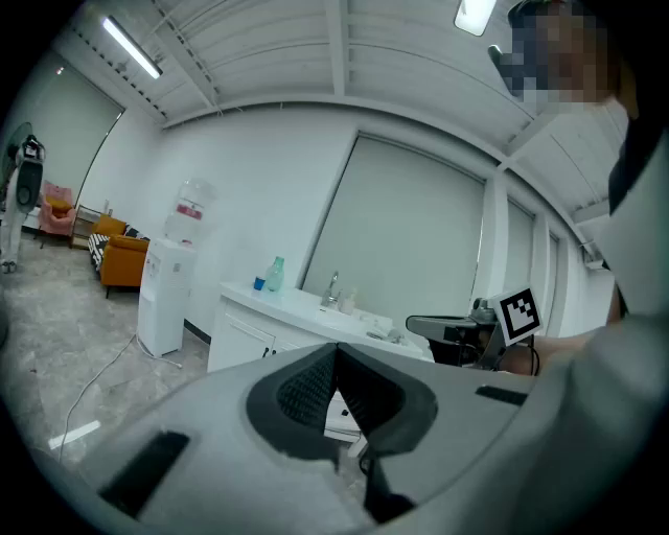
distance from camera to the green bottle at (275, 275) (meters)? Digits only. 1.031
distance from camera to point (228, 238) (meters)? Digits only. 1.250
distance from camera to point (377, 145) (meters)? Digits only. 1.439
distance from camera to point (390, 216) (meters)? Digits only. 1.337
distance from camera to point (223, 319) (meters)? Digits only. 0.681
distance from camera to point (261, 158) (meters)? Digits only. 1.317
